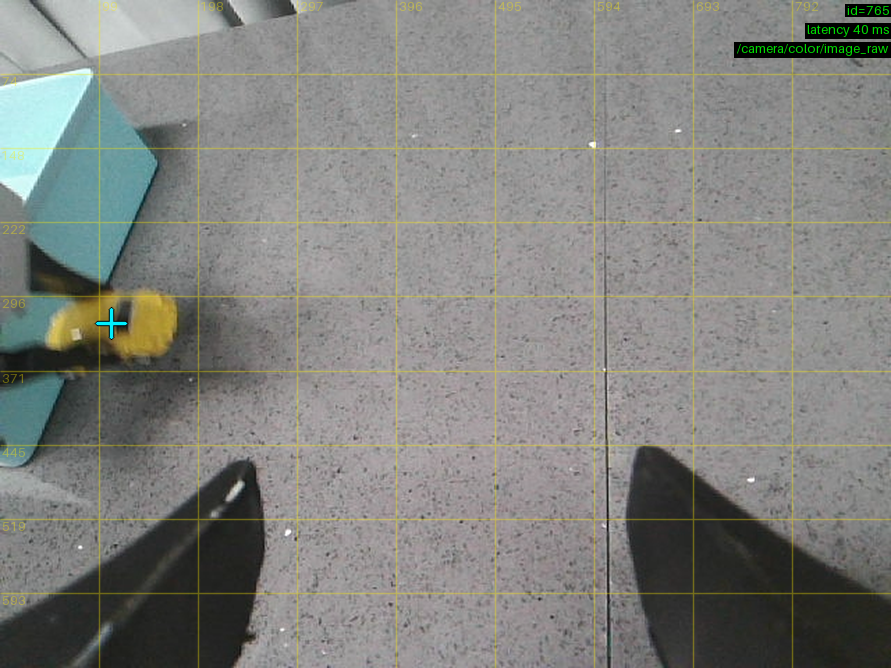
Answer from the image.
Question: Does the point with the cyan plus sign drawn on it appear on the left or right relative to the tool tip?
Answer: Left.

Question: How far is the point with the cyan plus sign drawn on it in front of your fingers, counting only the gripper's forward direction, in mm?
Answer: 318 millimeters.

